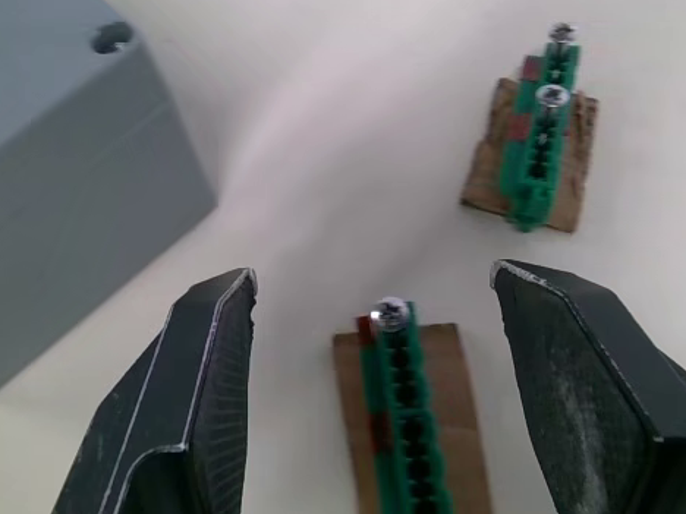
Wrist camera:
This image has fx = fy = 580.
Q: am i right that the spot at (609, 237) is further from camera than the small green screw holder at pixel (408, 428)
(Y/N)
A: Y
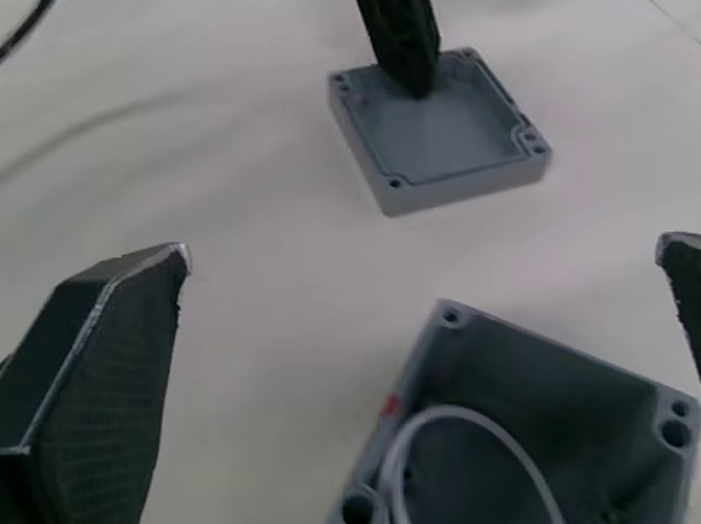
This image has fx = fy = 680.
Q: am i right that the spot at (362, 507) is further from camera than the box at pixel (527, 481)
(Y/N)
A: N
